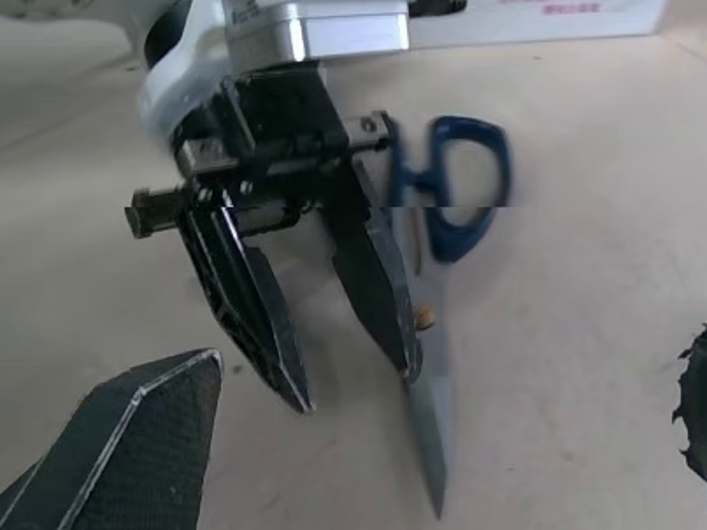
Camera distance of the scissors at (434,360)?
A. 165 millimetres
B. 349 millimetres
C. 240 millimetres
C
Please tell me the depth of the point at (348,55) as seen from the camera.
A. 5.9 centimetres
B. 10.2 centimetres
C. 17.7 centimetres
C
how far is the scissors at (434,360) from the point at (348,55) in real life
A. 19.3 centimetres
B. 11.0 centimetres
B
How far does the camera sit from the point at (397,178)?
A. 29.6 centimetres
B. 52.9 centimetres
A
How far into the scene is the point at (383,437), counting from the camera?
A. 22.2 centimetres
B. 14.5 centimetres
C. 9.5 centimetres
A
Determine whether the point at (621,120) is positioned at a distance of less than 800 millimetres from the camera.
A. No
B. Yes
B
